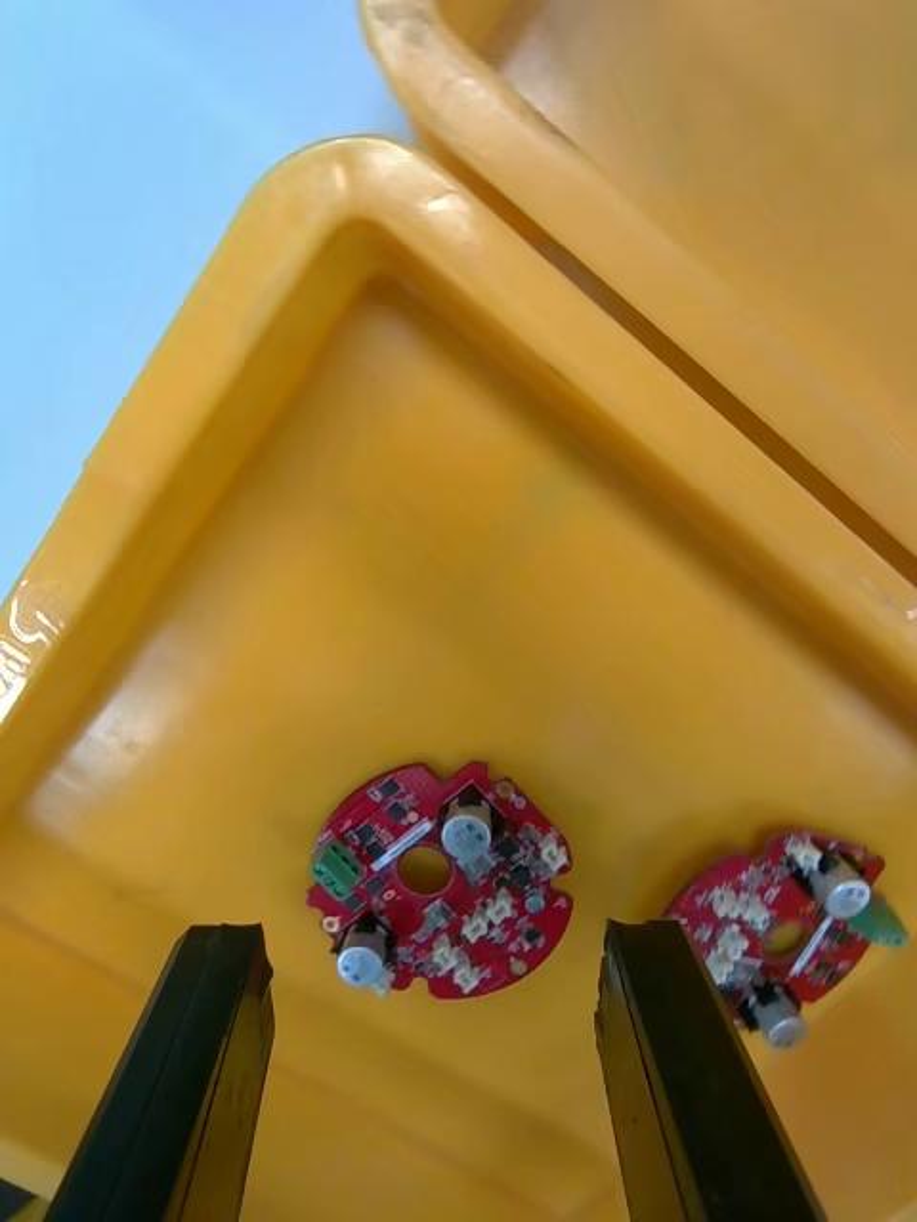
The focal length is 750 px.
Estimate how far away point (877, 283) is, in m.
0.210
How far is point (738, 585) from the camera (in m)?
0.238
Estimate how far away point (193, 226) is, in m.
0.205
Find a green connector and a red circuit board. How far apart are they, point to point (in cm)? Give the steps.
Green connector: pixel (339, 871), depth ≈ 25.7 cm
Red circuit board: pixel (377, 825), depth ≈ 26.1 cm
Gap across the image ≈ 2.0 cm
Depth gap = 26.1 - 25.7 = 0.4 cm
Total distance = √(gap across the image² + depth gap²) = √(2.0² + 0.4²) = 2.0 cm
